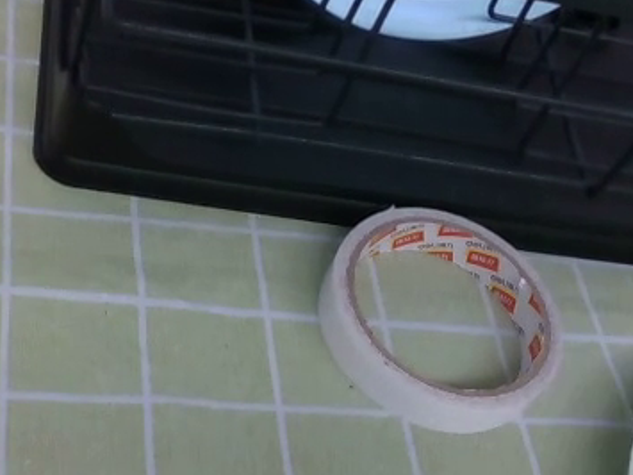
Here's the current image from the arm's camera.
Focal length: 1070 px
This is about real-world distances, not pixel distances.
Please estimate how far the spot at [526, 113] lies from the spot at [143, 13]. 0.182 m
Please estimate how far the spot at [384, 104] lies from the spot at [257, 393]. 0.156 m
Please estimate how far the spot at [232, 154] lies from the spot at [432, 311]. 0.105 m
